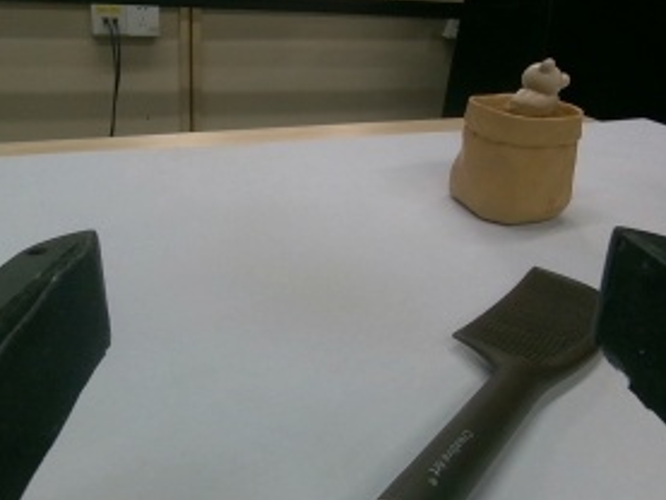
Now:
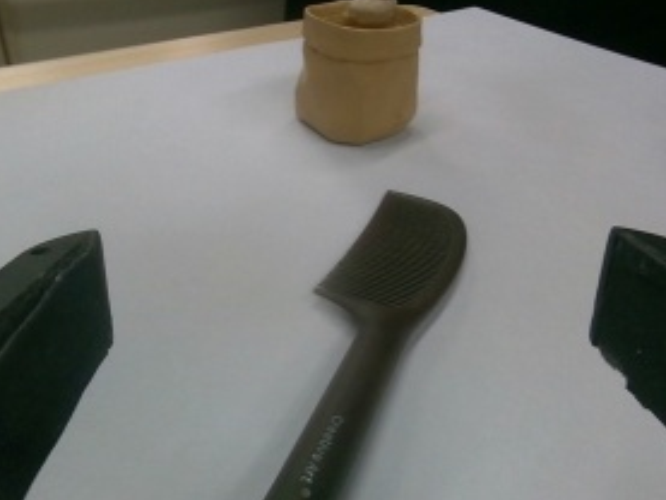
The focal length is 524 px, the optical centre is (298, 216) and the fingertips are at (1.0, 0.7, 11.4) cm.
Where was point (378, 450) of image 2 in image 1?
[504, 482]
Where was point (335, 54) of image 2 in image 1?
[493, 136]
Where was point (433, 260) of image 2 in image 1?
[575, 330]
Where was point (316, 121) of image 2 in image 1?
[468, 198]
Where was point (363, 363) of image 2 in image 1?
[493, 400]
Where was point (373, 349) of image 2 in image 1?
[505, 390]
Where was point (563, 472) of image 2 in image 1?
out of view
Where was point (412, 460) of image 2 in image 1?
out of view
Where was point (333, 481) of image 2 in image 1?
[460, 482]
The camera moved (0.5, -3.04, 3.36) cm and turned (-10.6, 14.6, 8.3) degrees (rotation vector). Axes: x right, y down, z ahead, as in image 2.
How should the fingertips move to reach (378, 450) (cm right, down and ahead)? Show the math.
In image 1: (504, 482)
Lens distortion: small
Corrected for the turn = (504, 482) rotated by (10.6, -14.6, -8.3) degrees = (377, 338)
Parallax in y = 338 - 450 = -112 px
Pixels from centre = 338 - 216 = 122 px
Depth = (focal length · move down - pixels from centre · move ahead) / parallax = (524 · (-3.04) - 122 · 3.36) / (-112) = (-1592.96 - 409.92) / (-112) = -2002.88 / (-112) = 17.9 cm
Right of the camera = (x - centre x) · depth / focal length = (378 - 298) · 17.9 / 524 = 2.7 cm
Down from the camera = (y - centre y) · depth / focal length = (450 - 216) · 17.9 / 524 = 8.0 cm
From the fingertips = (right, down, depth) - fingertips = (2.7, 8.0, 17.9) - (1.0, 0.7, 11.4) = (1.7, 7.3, 6.5) cm
Between the fingers? no
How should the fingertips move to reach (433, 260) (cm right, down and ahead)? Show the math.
In image 1: (575, 330)
Lens distortion: small
Corrected for the turn = (575, 330) rotated by (10.6, -14.6, -8.3) degrees = (424, 198)
Parallax in y = 198 - 260 = -62 px
Pixels from centre = 198 - 216 = -18 px
Depth = (focal length · move down - pixels from centre · move ahead) / parallax = (524 · (-3.04) - (-18) · 3.36) / (-62) = (-1592.96 - (-60.48)) / (-62) = -1532.48 / (-62) = 24.7 cm
Right of the camera = (x - centre x) · depth / focal length = (433 - 298) · 24.7 / 524 = 6.4 cm
Down from the camera = (y - centre y) · depth / focal length = (260 - 216) · 24.7 / 524 = 2.1 cm
From the fingertips = (right, down, depth) - fingertips = (6.4, 2.1, 24.7) - (1.0, 0.7, 11.4) = (5.4, 1.4, 13.3) cm
Between the fingers? no
